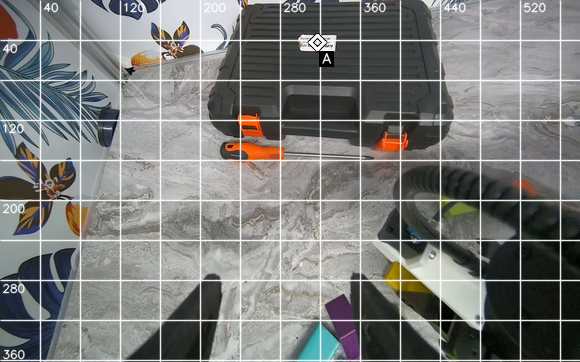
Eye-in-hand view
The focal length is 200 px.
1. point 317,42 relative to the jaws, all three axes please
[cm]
Right 5.6 centimeters, up 11.5 centimeters, forward 35.1 centimeters.
